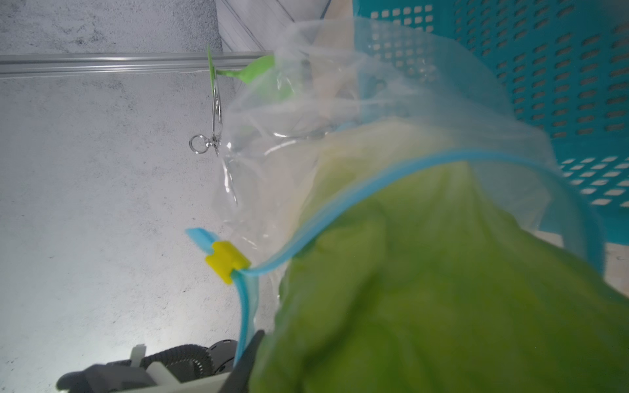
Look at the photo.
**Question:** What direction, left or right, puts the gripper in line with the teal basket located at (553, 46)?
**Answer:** Going by the photo, right.

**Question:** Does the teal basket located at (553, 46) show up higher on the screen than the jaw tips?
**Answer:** Yes.

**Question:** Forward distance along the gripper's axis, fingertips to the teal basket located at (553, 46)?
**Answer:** 163 mm from the fingertips.

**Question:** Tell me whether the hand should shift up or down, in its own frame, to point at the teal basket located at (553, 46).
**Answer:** It's up.

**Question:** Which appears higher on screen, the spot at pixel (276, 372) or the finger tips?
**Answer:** The finger tips are higher in the photo.

